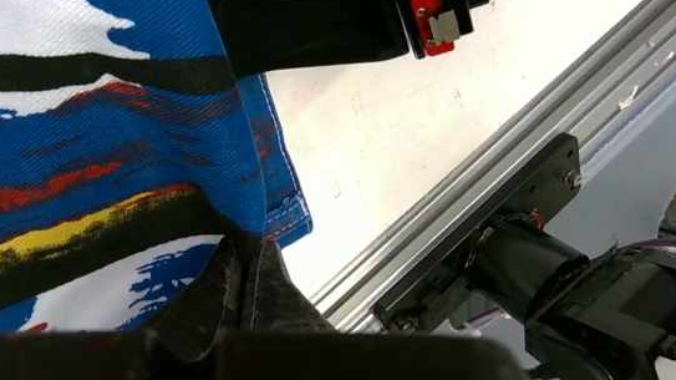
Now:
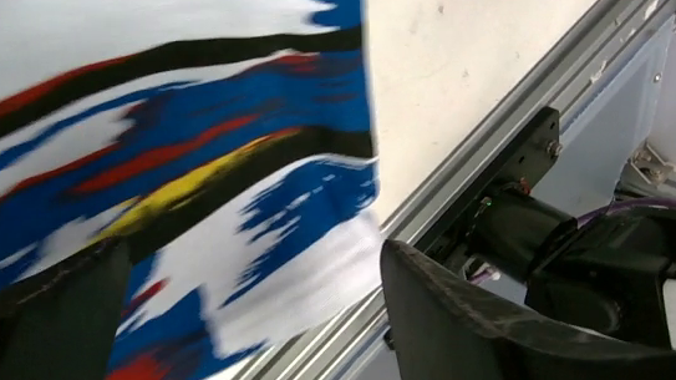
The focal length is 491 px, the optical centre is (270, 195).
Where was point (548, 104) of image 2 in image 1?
[566, 130]
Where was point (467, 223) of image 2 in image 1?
[469, 254]
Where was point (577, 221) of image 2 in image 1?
[588, 258]
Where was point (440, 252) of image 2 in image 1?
[436, 282]
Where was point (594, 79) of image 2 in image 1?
[623, 105]
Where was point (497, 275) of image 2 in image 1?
[505, 314]
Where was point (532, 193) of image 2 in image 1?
[547, 225]
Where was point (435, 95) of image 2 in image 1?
[421, 115]
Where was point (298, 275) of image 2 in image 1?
hidden
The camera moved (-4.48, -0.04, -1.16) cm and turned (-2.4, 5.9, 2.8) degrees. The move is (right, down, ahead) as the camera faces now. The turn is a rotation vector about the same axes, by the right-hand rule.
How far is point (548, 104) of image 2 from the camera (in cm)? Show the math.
Match in image 1: (566, 130)
Lens distortion: small
With the camera's turn undone = (566, 130) rotated by (2.4, -5.9, -2.8) degrees = (499, 100)
Shift in x = 499 − 548 = -49 px
Pixels from centre = 499 − 270 = 229 px
Depth = (focal length × move right − pixels from centre × move ahead) / shift = (491 × (-4.48) − 229 × (-1.16)) / (-49) = (-2199.68 − (-265.64)) / (-49) = -1934.04 / (-49) = 39.5 cm
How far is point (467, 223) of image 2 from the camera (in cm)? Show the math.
Match in image 1: (469, 254)
Lens distortion: small
With the camera's turn undone = (469, 254) rotated by (2.4, -5.9, -2.8) degrees = (414, 223)
Shift in x = 414 − 467 = -53 px
Pixels from centre = 414 − 270 = 144 px
Depth = (focal length × move right − pixels from centre × move ahead) / shift = (491 × (-4.48) − 144 × (-1.16)) / (-53) = (-2199.68 − (-167.04)) / (-53) = -2032.64 / (-53) = 38.4 cm
